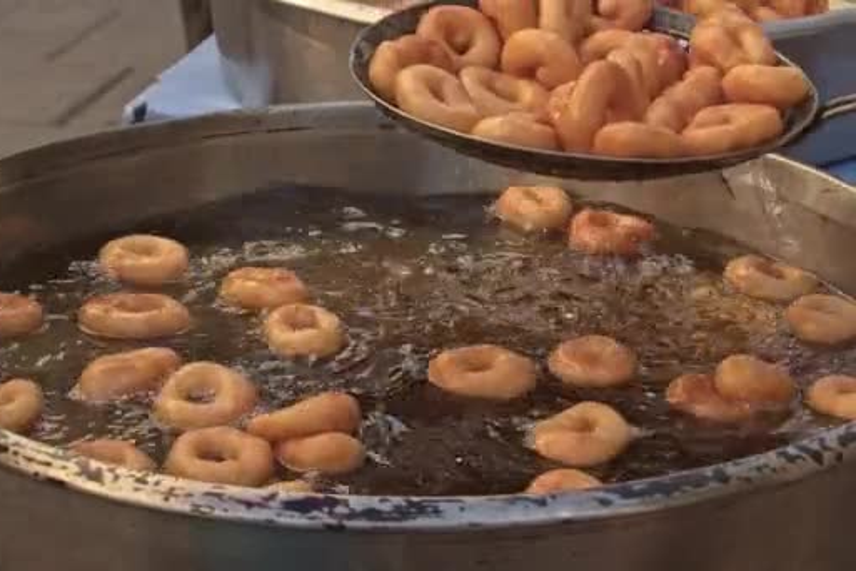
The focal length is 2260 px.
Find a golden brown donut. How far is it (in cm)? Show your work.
Location: (309, 418)
Edge pixels: (247, 429), (357, 408)
Size in pixels = sqrt((357 - 247)^2 + (429 - 408)^2) = 112 px
True size: about 7.8 cm
Depth = focal length * true size / size in pixels = 2260 * 7.8 / 112 = 157.4 cm
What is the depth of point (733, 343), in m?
1.74
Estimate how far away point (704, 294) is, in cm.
179.3
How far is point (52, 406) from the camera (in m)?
1.62
